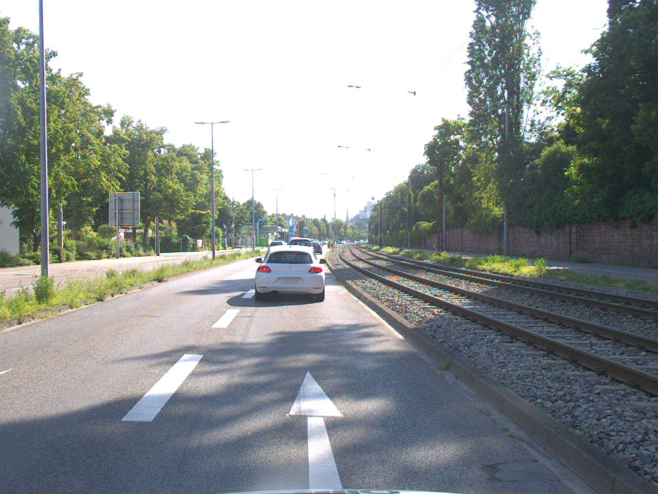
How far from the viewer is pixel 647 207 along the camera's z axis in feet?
87.6

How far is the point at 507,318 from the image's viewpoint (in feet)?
37.8

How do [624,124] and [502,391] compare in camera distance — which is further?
[624,124]

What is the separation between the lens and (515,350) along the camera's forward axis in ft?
26.8

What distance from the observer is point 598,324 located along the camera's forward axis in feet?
34.3

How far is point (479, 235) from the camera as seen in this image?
194 feet

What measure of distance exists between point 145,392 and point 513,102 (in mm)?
47245

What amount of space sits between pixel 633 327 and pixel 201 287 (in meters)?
13.5

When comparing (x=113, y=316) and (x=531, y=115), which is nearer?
(x=113, y=316)

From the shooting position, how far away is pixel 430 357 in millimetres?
8307

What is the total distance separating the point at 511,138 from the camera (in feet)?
152

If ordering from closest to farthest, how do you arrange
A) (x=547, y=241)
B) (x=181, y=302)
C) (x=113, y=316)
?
1. (x=113, y=316)
2. (x=181, y=302)
3. (x=547, y=241)

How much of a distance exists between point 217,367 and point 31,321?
5660 mm

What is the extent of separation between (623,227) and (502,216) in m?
19.0

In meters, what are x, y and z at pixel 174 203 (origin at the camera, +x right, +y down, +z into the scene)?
(-17.31, -4.60, 73.88)

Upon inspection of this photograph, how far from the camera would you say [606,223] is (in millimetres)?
31875

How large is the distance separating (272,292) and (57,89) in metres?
29.5

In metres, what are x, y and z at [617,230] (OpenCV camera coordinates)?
(13.16, -0.72, 30.66)

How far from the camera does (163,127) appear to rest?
75608mm

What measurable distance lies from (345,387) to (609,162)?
25.9 m

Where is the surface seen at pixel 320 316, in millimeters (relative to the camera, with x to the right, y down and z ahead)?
(-169, 1284, 12886)

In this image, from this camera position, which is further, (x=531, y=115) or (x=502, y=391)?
(x=531, y=115)

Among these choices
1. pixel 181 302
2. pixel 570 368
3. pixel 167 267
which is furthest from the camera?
pixel 167 267
